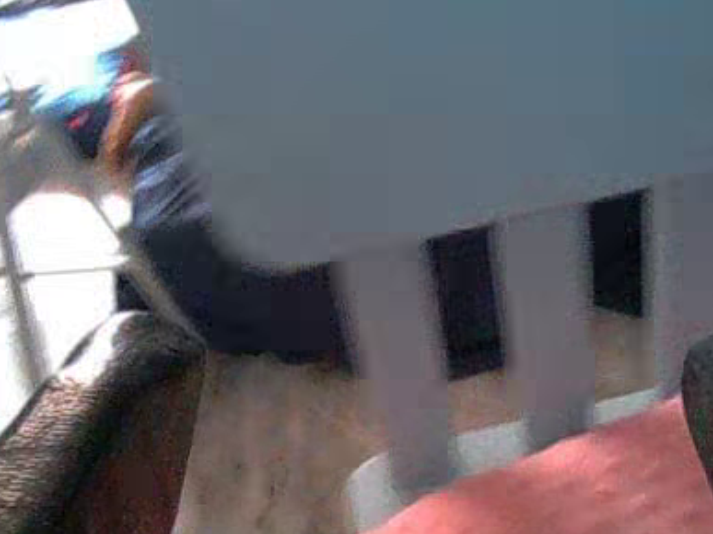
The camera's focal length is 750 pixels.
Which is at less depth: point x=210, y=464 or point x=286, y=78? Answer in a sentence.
That would be point x=286, y=78.
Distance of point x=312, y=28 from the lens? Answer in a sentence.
That's 337 mm.
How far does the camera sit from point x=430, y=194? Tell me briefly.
380 mm, roughly.
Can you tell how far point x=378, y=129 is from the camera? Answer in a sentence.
I'd estimate 361 mm.
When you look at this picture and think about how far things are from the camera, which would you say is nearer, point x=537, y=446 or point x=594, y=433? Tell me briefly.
Should be point x=594, y=433.
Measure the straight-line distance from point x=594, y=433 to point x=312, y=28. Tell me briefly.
Looks like 252 mm.
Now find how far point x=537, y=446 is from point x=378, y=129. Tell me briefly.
231 mm or so.
